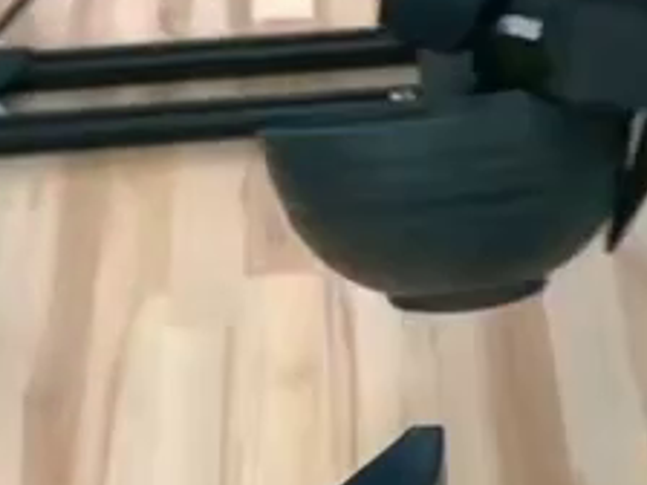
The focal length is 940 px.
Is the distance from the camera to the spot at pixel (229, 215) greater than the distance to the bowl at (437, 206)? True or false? True.
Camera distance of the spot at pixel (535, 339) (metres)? 0.520 m.
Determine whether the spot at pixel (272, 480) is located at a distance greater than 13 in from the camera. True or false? True.
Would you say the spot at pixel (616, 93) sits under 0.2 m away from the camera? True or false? False.
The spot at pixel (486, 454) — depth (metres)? 0.485 m.
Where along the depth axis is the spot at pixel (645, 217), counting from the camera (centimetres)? 55.7 cm.
